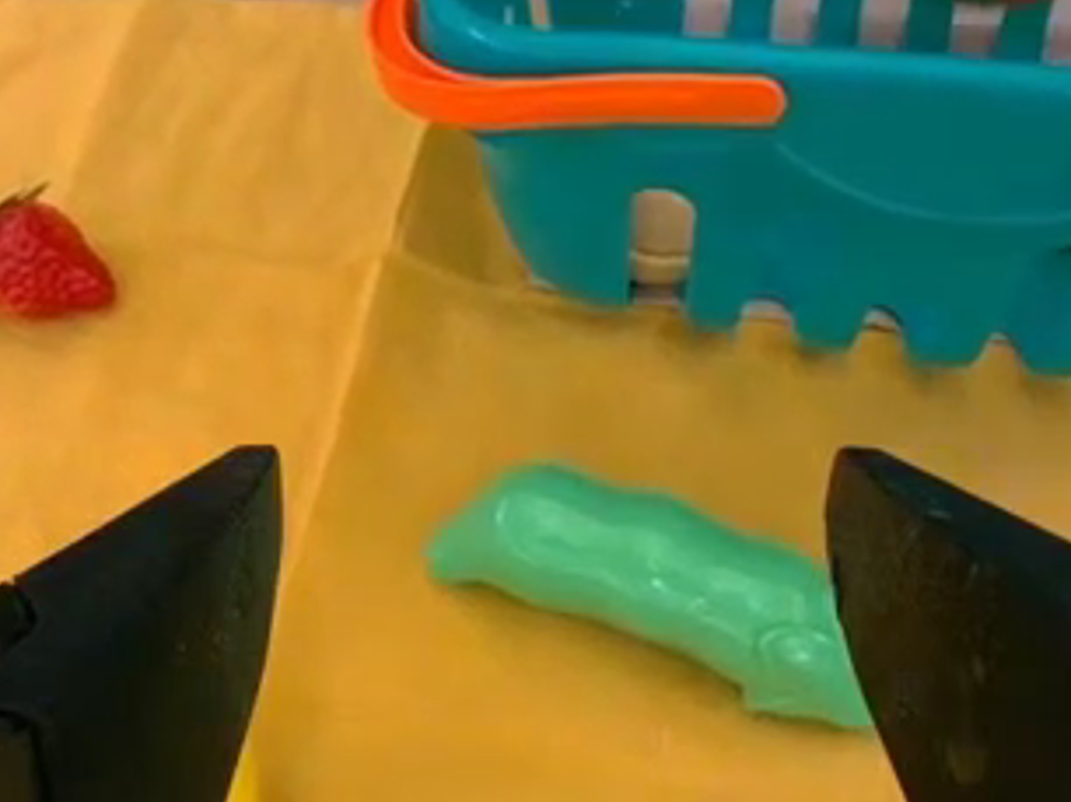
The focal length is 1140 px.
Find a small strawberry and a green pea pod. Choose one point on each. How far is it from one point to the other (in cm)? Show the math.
Small strawberry: pixel (33, 271), depth ~ 28.2 cm
Green pea pod: pixel (600, 551), depth ~ 21.7 cm
Gap in the image plane ~ 14.4 cm
Depth gap = 28.2 - 21.7 = 6.5 cm
Total distance = sqrt(gap in the image plane**2 + depth gap**2) = sqrt(14.4**2 + 6.5**2) = 15.8 cm
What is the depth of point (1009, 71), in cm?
17.7
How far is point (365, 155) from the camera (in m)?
0.32
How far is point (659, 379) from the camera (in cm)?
26.4
